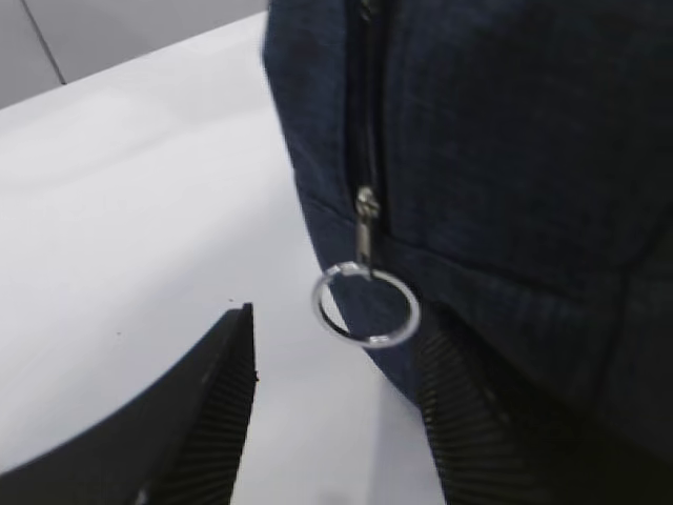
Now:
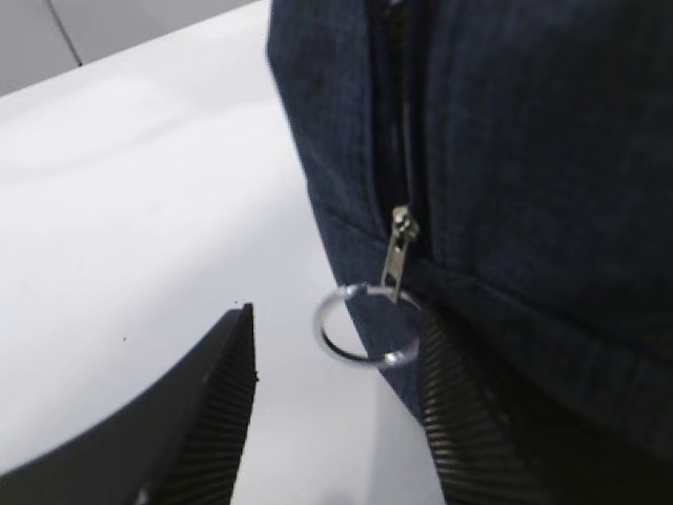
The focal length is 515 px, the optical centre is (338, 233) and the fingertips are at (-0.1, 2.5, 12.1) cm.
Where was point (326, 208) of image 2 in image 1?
[308, 192]
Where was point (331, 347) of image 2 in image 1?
[330, 324]
